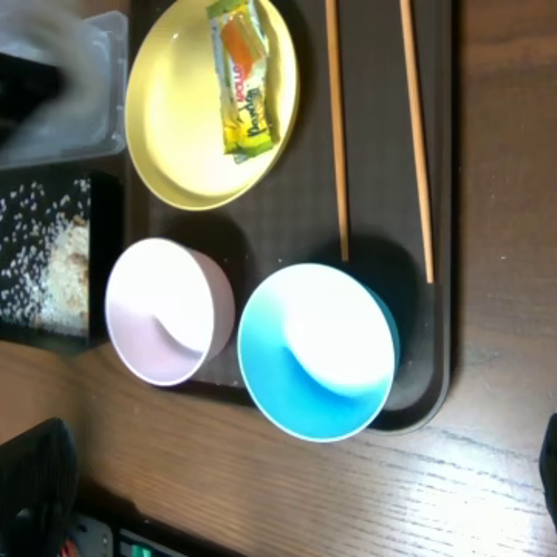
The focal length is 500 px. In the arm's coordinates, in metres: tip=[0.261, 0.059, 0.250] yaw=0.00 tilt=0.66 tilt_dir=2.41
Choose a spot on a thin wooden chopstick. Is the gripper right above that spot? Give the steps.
Thin wooden chopstick: pixel (415, 78)
Where the gripper would land: (505, 330)
Offset right in the picture ≈ -0.057 m
Offset up in the picture ≈ 0.169 m
Picture right, in the arm's axes = (cos(yaw), sin(yaw)) = (cos(0.00), sin(0.00)) = (1.000, 0.000)
Picture up, in the arm's axes = (-sin(yaw), cos(yaw)) = (0.000, 1.000)
Move = offset right * picture right + offset up * picture up = -0.057 * (1.000, 0.000) + 0.169 * (0.000, 1.000) = (-0.057, 0.169) m
Goal = tip + move = (0.261, 0.059) + (-0.057, 0.169) = (0.204, 0.228) m
Distance to move = sqrt((-0.057)^2 + 0.169^2) = 0.178 m
Lined up (within 0.02 m)? 0.178 >= 0.02, so no
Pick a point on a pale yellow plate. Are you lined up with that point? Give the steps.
Pale yellow plate: pixel (191, 175)
Where the gripper would land: (505, 330)
Offset right in the picture ≈ -0.260 m
Offset up in the picture ≈ 0.122 m
Picture right, in the arm's axes = (cos(yaw), sin(yaw)) = (cos(0.00), sin(0.00)) = (1.000, 0.000)
Picture up, in the arm's axes = (-sin(yaw), cos(yaw)) = (0.000, 1.000)
Move = offset right * picture right + offset up * picture up = -0.260 * (1.000, 0.000) + 0.122 * (0.000, 1.000) = (-0.260, 0.122) m
Goal = tip + move = (0.261, 0.059) + (-0.260, 0.122) = (0.001, 0.181) m
Distance to move = sqrt((-0.260)^2 + 0.122^2) = 0.287 m
Lined up (within 0.02 m)? 0.287 >= 0.02, so no
